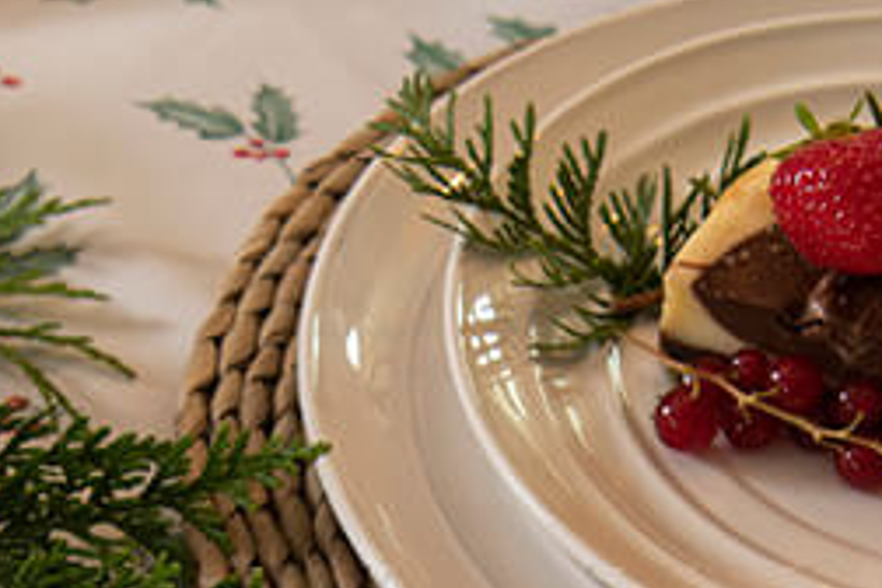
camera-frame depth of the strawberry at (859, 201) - 20.1 in.
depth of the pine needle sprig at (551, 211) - 21.3 in.
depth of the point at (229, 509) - 20.3 in.
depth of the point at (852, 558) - 19.6 in.
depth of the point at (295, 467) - 20.4 in.
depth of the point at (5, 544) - 19.8 in.
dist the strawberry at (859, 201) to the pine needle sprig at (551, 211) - 2.7 in.
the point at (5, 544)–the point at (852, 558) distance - 6.3 in.
